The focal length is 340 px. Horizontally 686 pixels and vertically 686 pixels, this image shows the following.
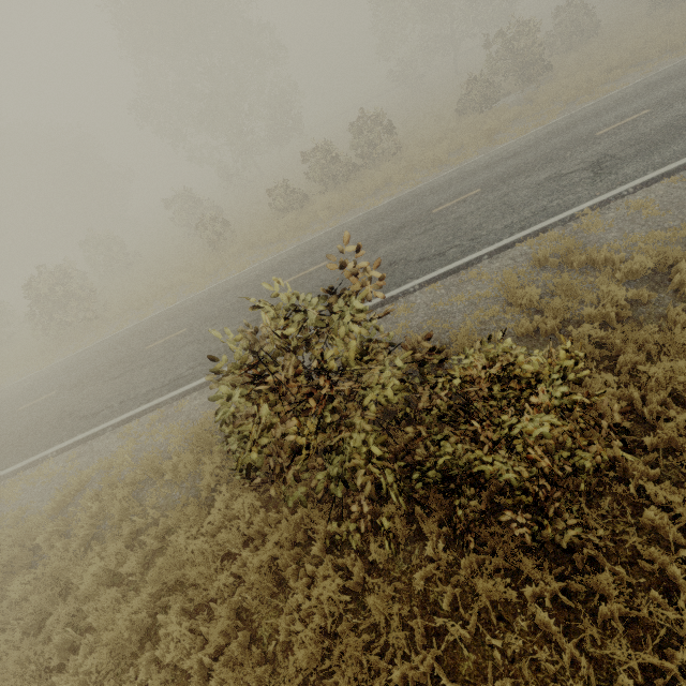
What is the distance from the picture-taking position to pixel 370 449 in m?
4.00

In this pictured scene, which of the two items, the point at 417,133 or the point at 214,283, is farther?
the point at 417,133

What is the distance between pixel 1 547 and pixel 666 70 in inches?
1032

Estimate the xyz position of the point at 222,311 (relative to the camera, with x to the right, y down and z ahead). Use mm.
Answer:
(-4491, -1178, 12773)

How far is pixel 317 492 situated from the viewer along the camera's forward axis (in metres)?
3.98

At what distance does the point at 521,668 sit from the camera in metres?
3.62

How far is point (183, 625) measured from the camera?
4.81m

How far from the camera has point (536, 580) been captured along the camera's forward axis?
4.04 m

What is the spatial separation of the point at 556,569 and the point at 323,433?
3.09 metres

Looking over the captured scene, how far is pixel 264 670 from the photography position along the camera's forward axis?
4328mm

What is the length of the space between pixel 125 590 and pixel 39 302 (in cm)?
1868

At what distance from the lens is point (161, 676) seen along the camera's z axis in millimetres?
4637

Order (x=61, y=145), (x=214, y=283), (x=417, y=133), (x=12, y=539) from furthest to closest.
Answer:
(x=61, y=145) → (x=417, y=133) → (x=214, y=283) → (x=12, y=539)

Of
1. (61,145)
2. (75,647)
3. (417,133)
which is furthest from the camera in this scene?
(61,145)

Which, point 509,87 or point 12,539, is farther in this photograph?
point 509,87

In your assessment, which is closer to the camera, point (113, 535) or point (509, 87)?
point (113, 535)

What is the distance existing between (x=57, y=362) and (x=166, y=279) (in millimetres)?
7008

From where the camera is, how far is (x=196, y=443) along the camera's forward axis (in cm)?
736

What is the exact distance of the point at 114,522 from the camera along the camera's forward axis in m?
6.95

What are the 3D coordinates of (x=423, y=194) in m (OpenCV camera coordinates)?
(3.24, -5.94, 13.72)

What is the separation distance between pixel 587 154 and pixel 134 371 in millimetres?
16382

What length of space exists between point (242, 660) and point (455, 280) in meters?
8.39

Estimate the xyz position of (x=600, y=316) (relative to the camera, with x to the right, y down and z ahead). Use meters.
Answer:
(4.68, -0.48, 6.23)
